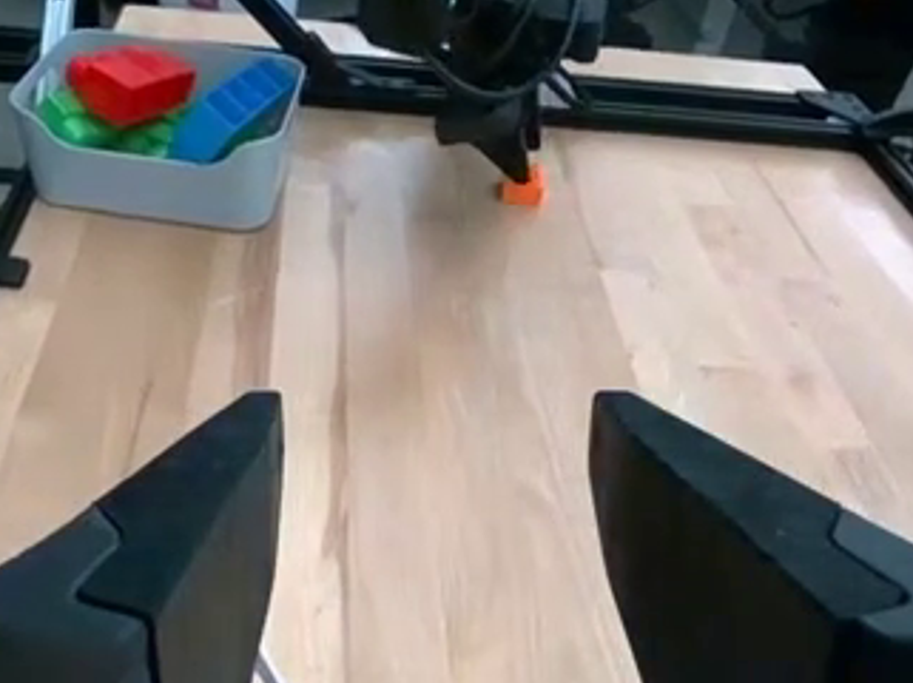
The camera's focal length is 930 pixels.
> Test: the red block at column 132, row 81 width greater than 20 centimeters?
A. No
B. Yes
A
> Estimate, in the real 3D scene, the distance from the red block at column 132, row 81 to the small orange block at column 519, row 192.
A. 30.7 centimeters
B. 14.1 centimeters
A
